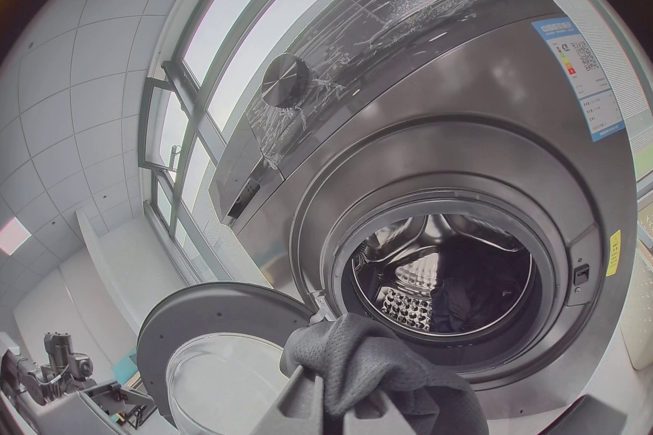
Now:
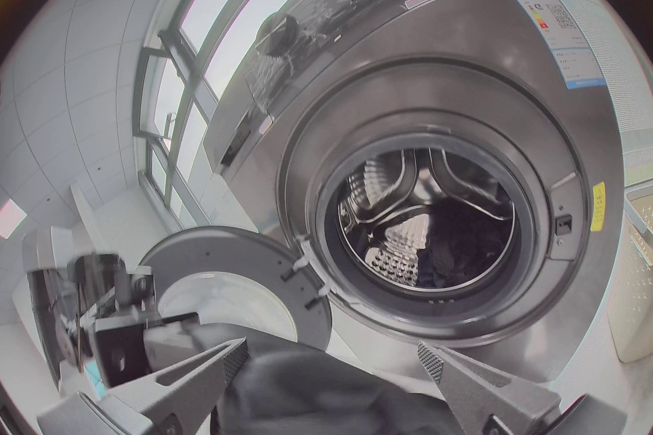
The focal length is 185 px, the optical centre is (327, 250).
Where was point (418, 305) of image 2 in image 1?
[436, 352]
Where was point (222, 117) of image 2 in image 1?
[229, 167]
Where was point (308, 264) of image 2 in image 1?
[324, 318]
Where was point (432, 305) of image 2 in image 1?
[452, 352]
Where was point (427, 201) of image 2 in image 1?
[437, 238]
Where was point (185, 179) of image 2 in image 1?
[189, 210]
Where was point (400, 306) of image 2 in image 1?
[418, 353]
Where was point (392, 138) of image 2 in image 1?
[415, 203]
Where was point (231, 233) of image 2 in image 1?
[243, 292]
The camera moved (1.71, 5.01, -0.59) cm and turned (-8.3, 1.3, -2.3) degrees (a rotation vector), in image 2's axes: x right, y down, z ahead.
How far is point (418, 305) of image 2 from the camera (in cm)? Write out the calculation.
Match in image 1: (436, 352)
Lens distortion: too large to triangulate
Depth ≈ 33.8 cm
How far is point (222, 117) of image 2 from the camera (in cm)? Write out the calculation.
Match in image 1: (229, 167)
Lens distortion: too large to triangulate
Depth ≈ 24.6 cm
